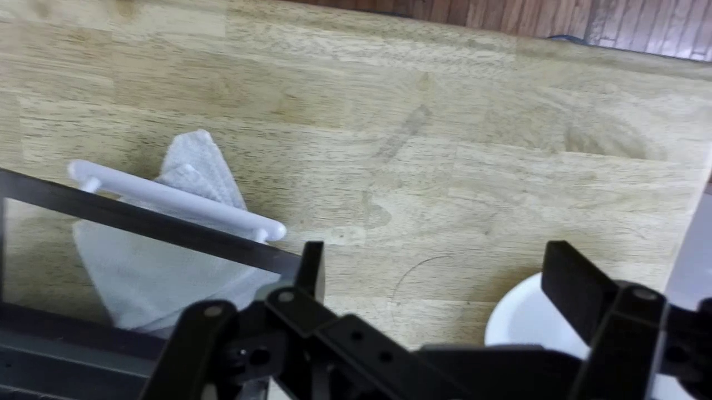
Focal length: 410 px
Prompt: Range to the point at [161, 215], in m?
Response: around 0.371m

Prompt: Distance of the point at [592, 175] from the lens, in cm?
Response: around 46.1cm

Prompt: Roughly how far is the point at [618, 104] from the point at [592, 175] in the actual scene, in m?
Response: around 0.080m

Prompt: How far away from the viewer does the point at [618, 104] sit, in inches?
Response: around 17.2in

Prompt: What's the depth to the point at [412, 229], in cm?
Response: around 45.8cm

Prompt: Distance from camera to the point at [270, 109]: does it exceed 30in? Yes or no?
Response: no

